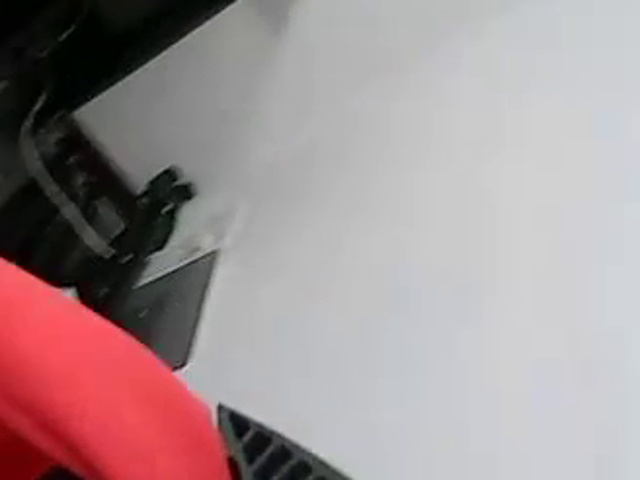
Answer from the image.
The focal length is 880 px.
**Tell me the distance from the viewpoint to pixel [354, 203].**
roughly 1066 millimeters

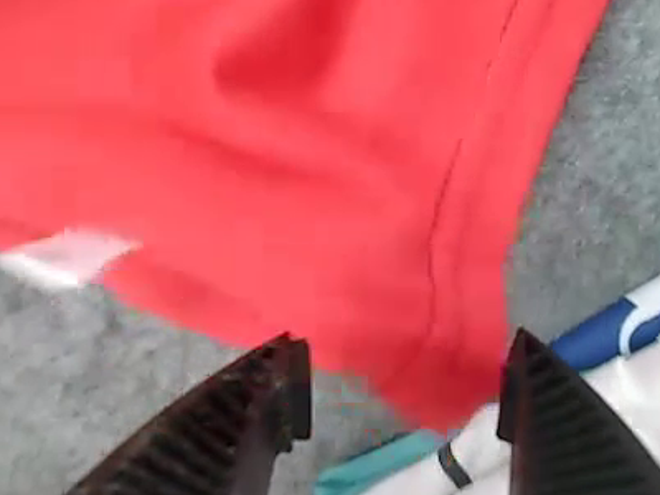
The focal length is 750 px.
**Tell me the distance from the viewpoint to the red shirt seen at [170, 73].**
roughly 164 millimeters

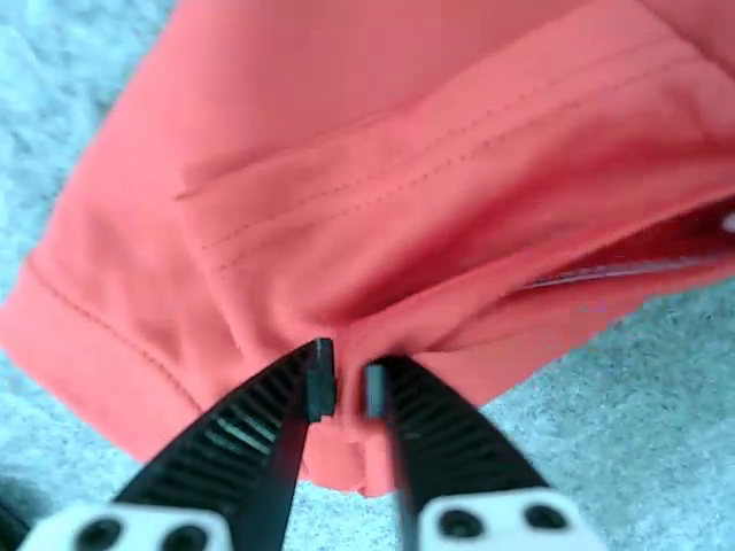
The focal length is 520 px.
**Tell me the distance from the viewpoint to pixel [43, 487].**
roughly 187 millimeters

